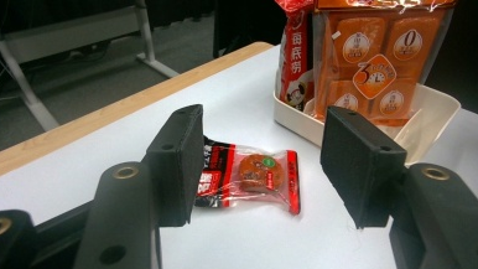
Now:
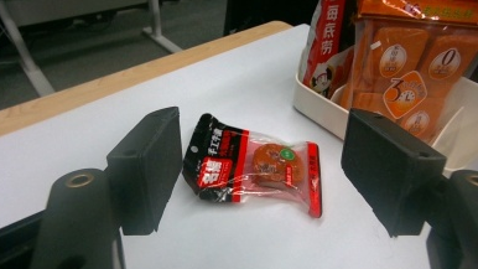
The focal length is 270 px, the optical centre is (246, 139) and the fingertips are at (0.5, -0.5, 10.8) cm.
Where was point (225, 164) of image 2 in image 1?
[215, 175]
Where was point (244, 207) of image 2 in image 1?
[233, 210]
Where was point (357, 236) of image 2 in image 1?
[331, 228]
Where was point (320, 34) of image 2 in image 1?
[288, 57]
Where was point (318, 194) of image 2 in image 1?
[297, 194]
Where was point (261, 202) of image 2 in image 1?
[248, 205]
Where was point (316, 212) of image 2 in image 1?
[295, 210]
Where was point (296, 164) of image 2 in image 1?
[277, 170]
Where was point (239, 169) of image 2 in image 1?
[227, 178]
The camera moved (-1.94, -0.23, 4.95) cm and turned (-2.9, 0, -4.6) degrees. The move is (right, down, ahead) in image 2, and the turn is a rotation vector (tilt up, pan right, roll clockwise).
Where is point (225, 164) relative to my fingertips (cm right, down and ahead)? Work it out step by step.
Same point in image 1: (215, 175)
Lens distortion: small, but the point shifts too little to triangulate reliably
Estimated depth ≈ 30.1 cm
Right of the camera = (x − centre x) × depth / focal length = (225 − 246) × 30.1 / 270 = -2.3 cm
Down from the camera = (y − centre y) × depth / focal length = (164 − 139) × 30.1 / 270 = 2.8 cm
From the fingertips = (right, down, depth) − fingertips = (-2.3, 2.8, 30.1) − (0.5, -0.5, 10.8) = (-2.8, 3.3, 19.3) cm
If I closed now, would that point be between the fingertips? no
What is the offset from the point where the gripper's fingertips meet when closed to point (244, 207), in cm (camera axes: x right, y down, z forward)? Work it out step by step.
Same point in image 1: (233, 210)
Lens distortion: small
With the camera's turn undone = (233, 210) rotated by (2.9, 0, 4.6) degrees = (228, 194)
Parallax in x = 228 − 244 = -16 px
Pixels from centre = 228 − 246 = -18 px
Depth = (focal length × move right − pixels from centre × move ahead) / parallax = (270 × (-1.94) − (-18) × 4.95) / (-16) = (-523.8 − (-89.1)) / (-16) = -434.7 / (-16) = 27.2 cm
Right of the camera = (x − centre x) × depth / focal length = (244 − 246) × 27.2 / 270 = -0.2 cm
Down from the camera = (y − centre y) × depth / focal length = (207 − 139) × 27.2 / 270 = 6.9 cm
From the fingertips = (right, down, depth) − fingertips = (-0.2, 6.9, 27.2) − (0.5, -0.5, 10.8) = (-0.7, 7.4, 16.4) cm
If I closed now, would that point be between the fingertips? no
